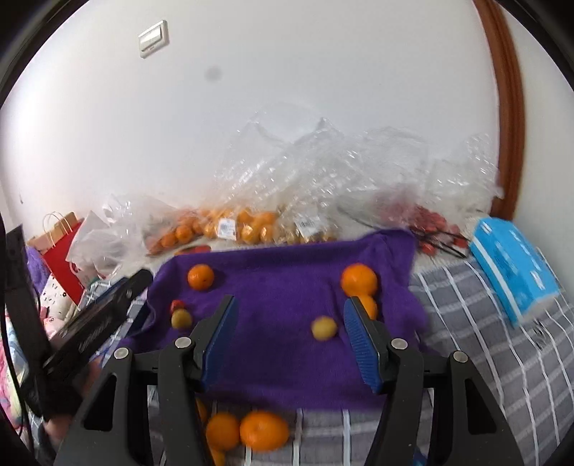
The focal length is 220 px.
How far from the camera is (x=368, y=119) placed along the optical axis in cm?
35.7

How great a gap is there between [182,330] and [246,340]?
0.090 meters

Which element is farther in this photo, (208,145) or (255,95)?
(208,145)

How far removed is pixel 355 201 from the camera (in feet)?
1.018

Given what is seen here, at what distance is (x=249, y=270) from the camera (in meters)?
0.325

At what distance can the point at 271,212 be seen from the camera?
40.7 cm

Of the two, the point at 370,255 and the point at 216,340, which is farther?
the point at 370,255

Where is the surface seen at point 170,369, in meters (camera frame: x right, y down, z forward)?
(-0.040, 0.042, 0.057)

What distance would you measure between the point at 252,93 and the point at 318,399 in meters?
0.477

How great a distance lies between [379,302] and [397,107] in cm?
36.0

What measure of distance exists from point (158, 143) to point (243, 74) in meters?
0.263

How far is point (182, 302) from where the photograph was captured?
10.61 inches

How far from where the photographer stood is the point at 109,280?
36.7cm

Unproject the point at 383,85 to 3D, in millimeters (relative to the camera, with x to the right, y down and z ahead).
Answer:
(175, -300, 310)

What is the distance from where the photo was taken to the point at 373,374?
0.215 ft

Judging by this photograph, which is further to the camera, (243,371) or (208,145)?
(208,145)

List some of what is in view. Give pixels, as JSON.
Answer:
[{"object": "blue tissue pack", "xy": [513, 265]}]

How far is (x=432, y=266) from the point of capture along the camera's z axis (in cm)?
27.2
